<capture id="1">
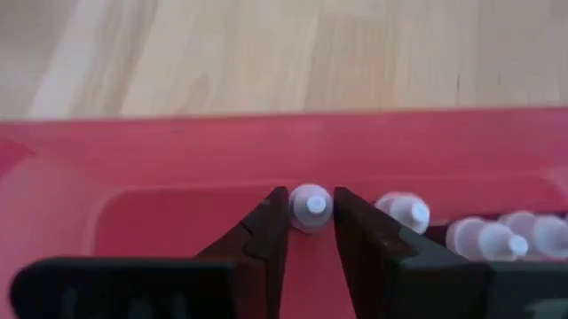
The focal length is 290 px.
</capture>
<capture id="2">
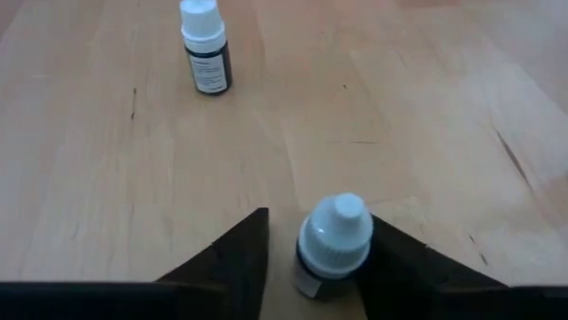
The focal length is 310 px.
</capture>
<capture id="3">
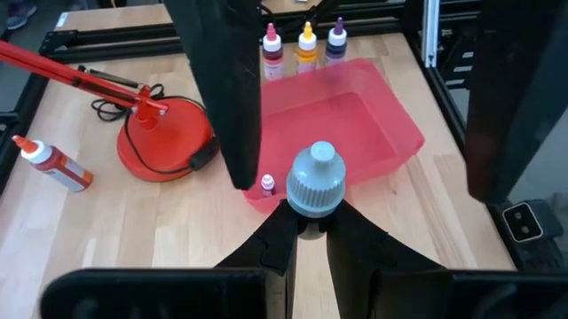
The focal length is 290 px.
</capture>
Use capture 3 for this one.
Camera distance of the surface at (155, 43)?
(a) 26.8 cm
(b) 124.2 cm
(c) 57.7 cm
(c) 57.7 cm
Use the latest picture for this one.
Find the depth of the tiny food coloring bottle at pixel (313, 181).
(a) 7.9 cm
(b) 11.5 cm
(a) 7.9 cm
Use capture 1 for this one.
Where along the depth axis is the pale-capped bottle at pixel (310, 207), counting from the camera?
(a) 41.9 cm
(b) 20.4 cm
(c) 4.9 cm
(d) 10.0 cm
(d) 10.0 cm
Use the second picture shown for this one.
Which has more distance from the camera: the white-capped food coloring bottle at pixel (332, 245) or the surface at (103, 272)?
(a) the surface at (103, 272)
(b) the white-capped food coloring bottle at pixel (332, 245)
(a) the surface at (103, 272)
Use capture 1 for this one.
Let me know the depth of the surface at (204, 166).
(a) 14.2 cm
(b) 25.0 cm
(a) 14.2 cm
